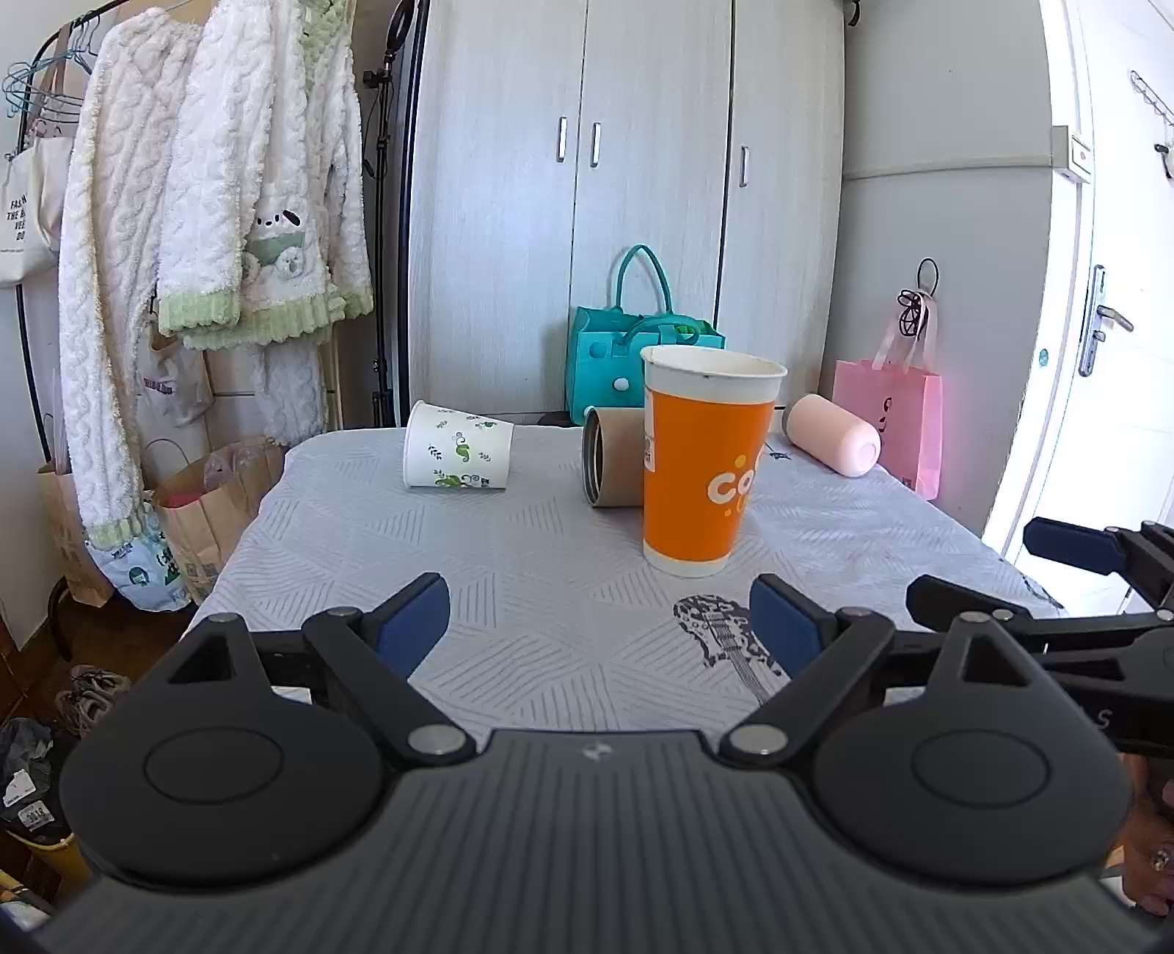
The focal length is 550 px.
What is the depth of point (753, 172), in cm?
112.6
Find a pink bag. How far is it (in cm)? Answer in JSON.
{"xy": [899, 412], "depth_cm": 100.8}
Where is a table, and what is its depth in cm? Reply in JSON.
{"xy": [514, 558], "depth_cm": 34.9}
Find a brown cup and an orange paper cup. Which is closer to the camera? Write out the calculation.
Brown cup: pixel (613, 457), depth ≈ 39.0 cm
Orange paper cup: pixel (701, 459), depth ≈ 30.8 cm
Comparison: 30.8 < 39.0
Closer: orange paper cup
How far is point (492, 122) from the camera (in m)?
0.95
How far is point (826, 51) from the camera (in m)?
1.04
